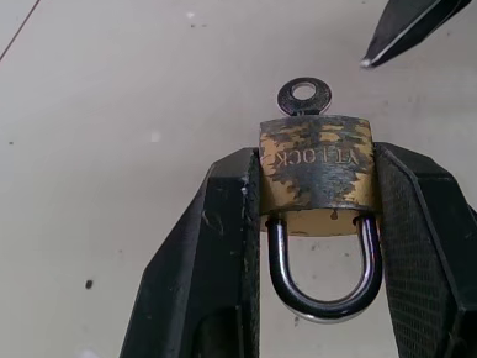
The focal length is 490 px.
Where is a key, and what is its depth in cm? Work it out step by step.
Pixel: (302, 95)
Endpoints: (277, 96), (330, 96)
Size in pixels = 330 - 277 = 53 px
Physical size ~ 1.3 cm
Distance = focal length * physical size / size in pixels = 490 * 1.3 / 53 = 12.0 cm
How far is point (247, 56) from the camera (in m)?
0.247
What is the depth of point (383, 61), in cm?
15.5
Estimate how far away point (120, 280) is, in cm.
17.0
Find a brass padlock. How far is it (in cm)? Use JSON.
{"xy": [316, 167], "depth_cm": 9.1}
